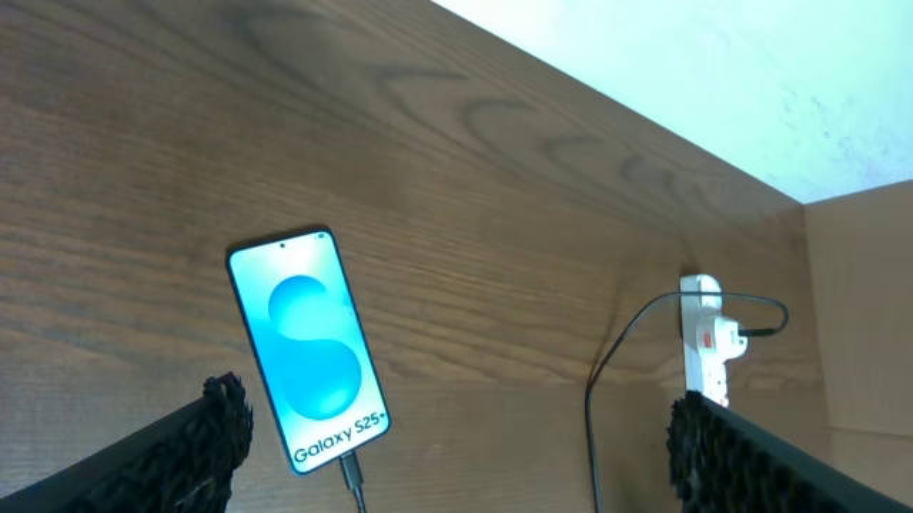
Query: Along the approach vector, what's the offset from the TCP to the phone located at (293, 294)?
Result: 20.4cm.
Query: How far apart sideways are the gripper tips and the phone located at (293, 294), and in what direction?
Result: Left 11.5cm.
